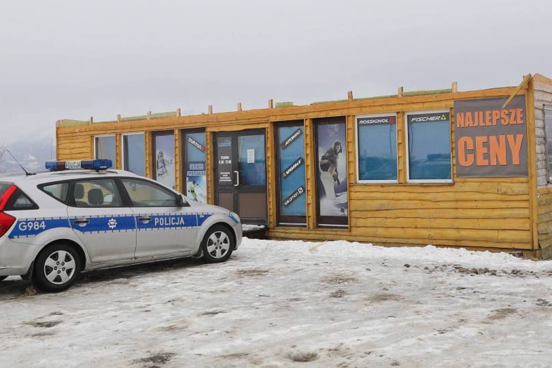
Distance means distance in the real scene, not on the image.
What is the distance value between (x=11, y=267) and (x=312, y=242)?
6.23m

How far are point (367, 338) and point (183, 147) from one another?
34.9ft

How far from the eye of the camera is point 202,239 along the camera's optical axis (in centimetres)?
981

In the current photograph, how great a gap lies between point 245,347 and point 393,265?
4.82 meters

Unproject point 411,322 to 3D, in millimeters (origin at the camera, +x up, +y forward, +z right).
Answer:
(-1297, 5947, 1265)

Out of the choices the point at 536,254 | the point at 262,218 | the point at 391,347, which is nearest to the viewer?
the point at 391,347

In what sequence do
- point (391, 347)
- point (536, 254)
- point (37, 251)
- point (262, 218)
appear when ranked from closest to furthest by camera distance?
point (391, 347)
point (37, 251)
point (536, 254)
point (262, 218)

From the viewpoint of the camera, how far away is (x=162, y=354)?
518 centimetres

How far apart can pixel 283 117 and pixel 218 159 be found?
6.82 feet

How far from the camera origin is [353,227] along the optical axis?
12.7 meters

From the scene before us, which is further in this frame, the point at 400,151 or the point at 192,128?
the point at 192,128

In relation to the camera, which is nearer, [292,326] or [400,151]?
[292,326]

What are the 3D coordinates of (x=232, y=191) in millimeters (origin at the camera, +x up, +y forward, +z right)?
(-164, 14582, -1012)

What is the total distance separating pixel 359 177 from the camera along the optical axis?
12.8m

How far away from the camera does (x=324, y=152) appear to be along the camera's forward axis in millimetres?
13340

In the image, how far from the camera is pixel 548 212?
11.4 m

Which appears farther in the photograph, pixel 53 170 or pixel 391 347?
pixel 53 170

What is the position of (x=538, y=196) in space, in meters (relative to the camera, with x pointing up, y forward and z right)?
(-0.21, 10.88, 4.48)

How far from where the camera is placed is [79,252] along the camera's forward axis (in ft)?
27.2

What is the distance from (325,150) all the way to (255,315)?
727 cm

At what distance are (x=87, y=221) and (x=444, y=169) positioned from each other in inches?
263

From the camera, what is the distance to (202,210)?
9.78 metres

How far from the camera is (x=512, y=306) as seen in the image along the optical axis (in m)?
6.58
